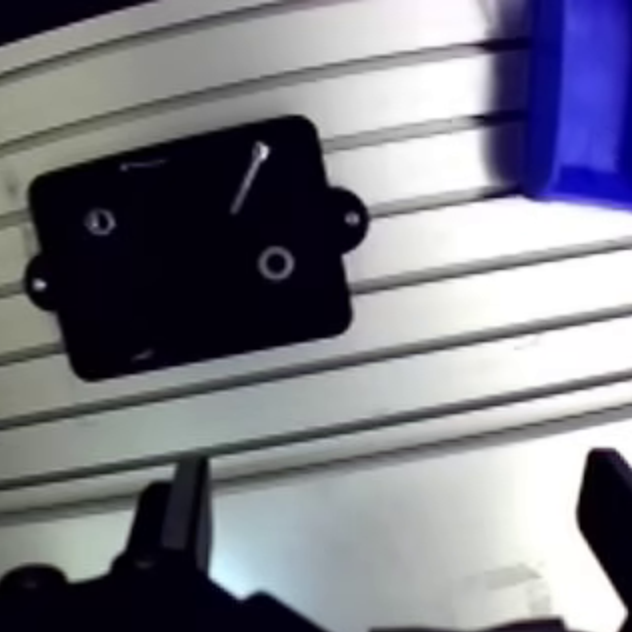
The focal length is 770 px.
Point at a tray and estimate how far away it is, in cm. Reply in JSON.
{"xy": [179, 321], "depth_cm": 52.5}
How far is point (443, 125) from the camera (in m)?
0.491
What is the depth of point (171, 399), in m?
0.558
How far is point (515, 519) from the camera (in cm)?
56.2
